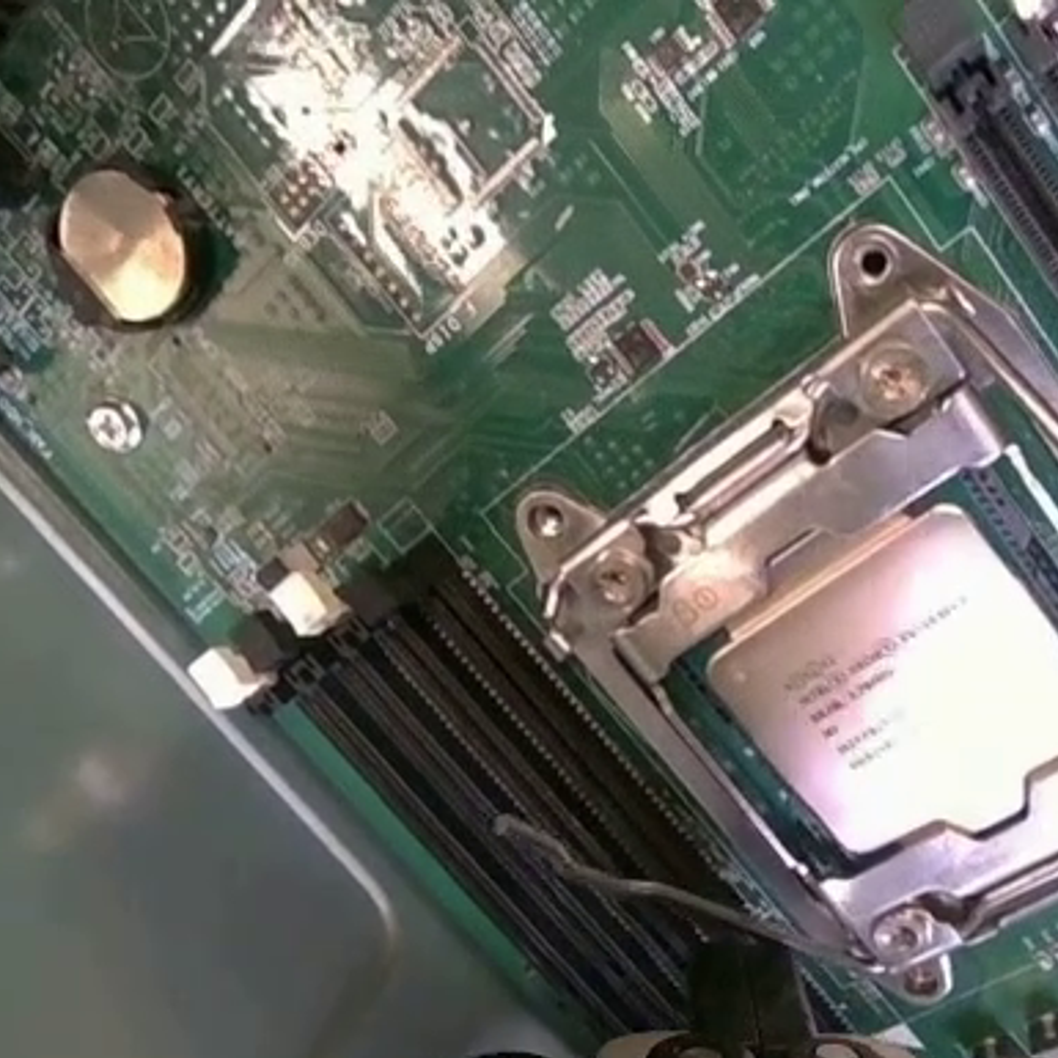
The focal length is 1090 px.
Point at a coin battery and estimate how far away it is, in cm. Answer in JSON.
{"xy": [122, 243], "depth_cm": 14.7}
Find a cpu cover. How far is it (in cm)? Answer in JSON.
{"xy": [669, 564], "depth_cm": 14.9}
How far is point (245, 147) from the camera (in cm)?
14.4
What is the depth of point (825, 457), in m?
0.139
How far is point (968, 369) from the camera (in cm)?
13.1
